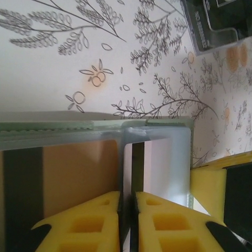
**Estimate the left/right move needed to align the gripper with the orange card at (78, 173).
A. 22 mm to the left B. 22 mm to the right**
A. 22 mm to the left

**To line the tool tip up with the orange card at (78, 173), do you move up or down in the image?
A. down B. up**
B. up

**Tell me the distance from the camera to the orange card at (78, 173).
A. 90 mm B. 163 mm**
A. 90 mm

